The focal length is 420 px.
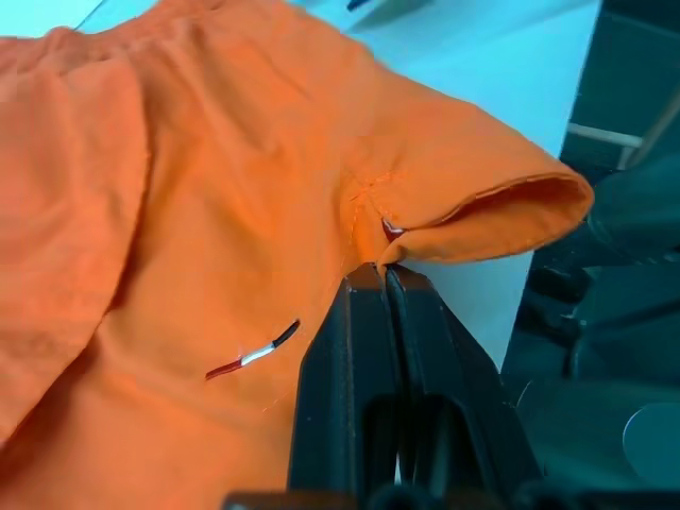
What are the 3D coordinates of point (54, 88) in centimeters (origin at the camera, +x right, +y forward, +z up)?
(-15.8, 23.2, 9.4)

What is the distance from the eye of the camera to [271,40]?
0.773ft

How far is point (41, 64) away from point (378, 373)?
0.988ft

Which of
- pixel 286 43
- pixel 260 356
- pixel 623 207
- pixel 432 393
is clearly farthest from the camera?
pixel 623 207

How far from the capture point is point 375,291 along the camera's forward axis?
0.258 feet

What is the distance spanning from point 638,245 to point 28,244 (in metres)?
0.482

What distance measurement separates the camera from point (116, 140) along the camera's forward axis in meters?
0.205

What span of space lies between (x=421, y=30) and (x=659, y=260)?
341mm

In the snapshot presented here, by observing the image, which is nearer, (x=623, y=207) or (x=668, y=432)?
(x=668, y=432)

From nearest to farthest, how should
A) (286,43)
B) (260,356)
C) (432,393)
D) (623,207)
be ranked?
(432,393)
(260,356)
(286,43)
(623,207)

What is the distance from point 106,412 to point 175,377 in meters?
0.029

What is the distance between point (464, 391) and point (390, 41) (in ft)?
0.837

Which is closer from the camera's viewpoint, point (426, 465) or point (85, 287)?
point (426, 465)

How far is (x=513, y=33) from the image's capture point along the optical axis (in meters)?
0.249

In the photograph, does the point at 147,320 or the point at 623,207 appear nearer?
the point at 147,320

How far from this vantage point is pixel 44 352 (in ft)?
0.512

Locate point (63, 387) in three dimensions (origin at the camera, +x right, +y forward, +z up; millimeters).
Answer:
(-100, 152, -48)

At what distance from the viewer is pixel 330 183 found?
0.464 feet

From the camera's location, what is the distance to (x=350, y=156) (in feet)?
0.439

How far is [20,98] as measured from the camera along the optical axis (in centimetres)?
23.0

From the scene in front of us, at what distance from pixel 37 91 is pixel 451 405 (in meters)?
0.276

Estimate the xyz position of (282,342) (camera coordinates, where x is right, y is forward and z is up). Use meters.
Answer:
(-0.018, 0.132, -0.027)

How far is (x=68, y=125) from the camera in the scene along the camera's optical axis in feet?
0.710
